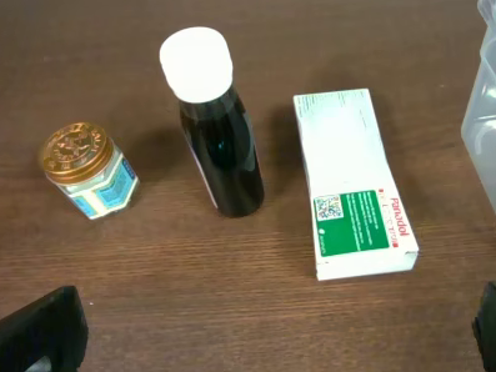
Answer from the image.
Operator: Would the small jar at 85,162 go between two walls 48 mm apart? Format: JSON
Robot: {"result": true}
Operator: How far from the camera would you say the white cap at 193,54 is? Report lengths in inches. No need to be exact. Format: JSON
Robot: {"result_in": 7}
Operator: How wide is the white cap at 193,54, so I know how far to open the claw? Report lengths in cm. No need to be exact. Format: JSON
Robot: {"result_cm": 3}
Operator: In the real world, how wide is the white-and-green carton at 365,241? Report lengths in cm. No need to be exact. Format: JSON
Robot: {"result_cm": 5}
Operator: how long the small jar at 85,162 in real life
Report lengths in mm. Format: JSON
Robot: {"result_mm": 59}
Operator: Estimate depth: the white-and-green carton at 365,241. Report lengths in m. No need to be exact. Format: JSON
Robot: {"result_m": 0.20}
